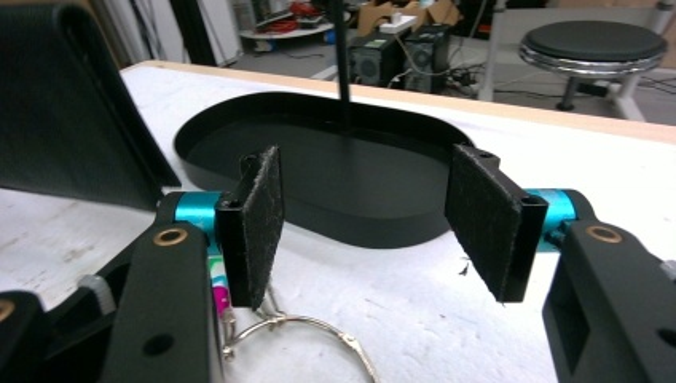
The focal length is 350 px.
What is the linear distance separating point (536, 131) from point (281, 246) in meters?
0.275

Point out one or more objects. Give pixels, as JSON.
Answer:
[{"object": "key ring", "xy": [295, 331]}]

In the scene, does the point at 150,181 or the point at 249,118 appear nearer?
the point at 150,181

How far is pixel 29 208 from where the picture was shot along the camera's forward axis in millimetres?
325

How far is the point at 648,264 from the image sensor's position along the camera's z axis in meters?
0.061

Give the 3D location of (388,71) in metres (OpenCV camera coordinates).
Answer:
(0.235, -0.558, 1.611)

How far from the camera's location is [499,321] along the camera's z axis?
195 mm

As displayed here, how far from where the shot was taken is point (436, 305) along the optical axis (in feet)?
0.680

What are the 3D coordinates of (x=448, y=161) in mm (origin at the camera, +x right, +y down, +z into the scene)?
(101, -26, 316)

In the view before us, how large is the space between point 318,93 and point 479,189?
1.355 feet

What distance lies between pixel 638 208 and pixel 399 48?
153.3 cm

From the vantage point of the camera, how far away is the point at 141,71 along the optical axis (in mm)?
630

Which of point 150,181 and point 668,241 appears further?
point 668,241

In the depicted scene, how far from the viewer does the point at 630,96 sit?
59.89 inches

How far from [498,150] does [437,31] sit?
1.586m

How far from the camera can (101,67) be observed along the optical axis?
134mm

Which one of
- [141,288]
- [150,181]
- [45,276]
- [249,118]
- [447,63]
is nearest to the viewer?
[141,288]

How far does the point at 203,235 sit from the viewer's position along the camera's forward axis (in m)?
0.074
